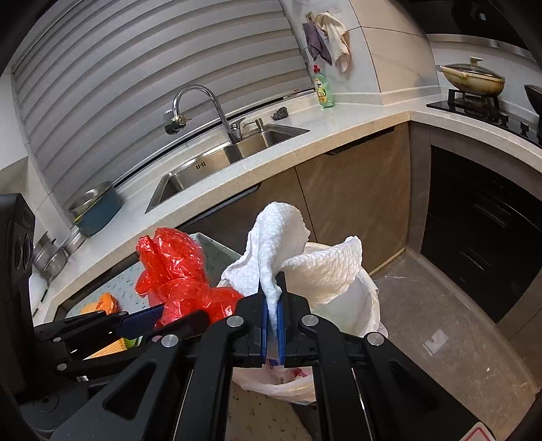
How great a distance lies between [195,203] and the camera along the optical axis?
48.9 centimetres

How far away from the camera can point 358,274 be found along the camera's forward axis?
0.926 ft

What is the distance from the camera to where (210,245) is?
0.506 metres

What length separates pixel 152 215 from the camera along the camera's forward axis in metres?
0.525

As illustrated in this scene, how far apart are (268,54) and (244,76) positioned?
7.46 inches

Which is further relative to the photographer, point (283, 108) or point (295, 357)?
point (283, 108)

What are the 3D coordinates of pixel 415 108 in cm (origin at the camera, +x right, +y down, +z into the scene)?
(54.1, -45.2, 55.7)

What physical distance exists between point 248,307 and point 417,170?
89.5 centimetres

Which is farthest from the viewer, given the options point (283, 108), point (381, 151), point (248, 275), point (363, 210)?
point (283, 108)

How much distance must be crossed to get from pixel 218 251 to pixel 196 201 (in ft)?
0.455

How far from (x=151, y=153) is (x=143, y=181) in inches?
6.14

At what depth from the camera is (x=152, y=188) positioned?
2.647ft

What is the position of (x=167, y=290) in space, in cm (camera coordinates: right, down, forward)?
(-9.1, 5.4, 16.0)

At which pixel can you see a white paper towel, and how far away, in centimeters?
[288,251], 14.0 centimeters

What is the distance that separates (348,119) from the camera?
60.4 centimetres

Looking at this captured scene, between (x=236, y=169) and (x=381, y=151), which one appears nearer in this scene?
(x=236, y=169)

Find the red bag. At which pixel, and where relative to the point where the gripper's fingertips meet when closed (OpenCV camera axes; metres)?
(176, 268), offset (-0.088, 0.000, 0.045)

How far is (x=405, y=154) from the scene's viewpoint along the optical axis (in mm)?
667

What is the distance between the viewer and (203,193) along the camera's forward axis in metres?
0.493
